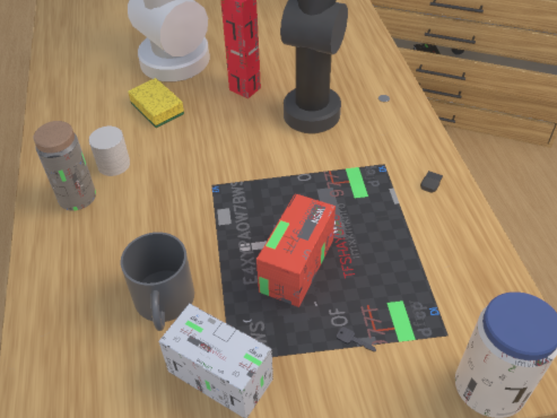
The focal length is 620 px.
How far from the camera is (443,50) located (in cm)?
231.6

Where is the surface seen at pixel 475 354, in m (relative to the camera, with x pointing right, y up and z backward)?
(0.209, -0.155, -0.686)

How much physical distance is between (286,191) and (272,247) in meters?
0.189

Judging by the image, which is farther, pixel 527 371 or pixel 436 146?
pixel 436 146

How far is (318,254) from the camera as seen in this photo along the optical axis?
2.787 feet

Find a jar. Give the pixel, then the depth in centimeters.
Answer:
[508, 354], 64.0 centimeters

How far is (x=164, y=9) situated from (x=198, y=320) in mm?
600

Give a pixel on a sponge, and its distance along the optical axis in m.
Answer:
(156, 103), 1.091 m

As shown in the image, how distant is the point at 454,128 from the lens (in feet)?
7.838

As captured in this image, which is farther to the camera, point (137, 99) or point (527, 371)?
point (137, 99)

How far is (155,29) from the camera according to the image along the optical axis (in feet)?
3.600

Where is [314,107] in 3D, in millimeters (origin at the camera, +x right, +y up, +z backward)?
(59, 168, -1051)

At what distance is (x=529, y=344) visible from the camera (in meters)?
0.636

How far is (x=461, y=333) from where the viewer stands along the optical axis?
2.666ft

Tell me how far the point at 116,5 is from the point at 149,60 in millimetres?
291

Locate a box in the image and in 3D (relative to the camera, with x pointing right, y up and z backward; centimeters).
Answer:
(241, 41), at (-6.3, 28.1, -105.1)

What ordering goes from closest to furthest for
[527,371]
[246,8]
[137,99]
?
[527,371]
[246,8]
[137,99]

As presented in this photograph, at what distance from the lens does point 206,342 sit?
0.719 meters

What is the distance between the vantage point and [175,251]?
836mm

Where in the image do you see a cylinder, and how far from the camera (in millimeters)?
(110, 150), 974 millimeters

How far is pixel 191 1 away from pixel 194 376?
670mm
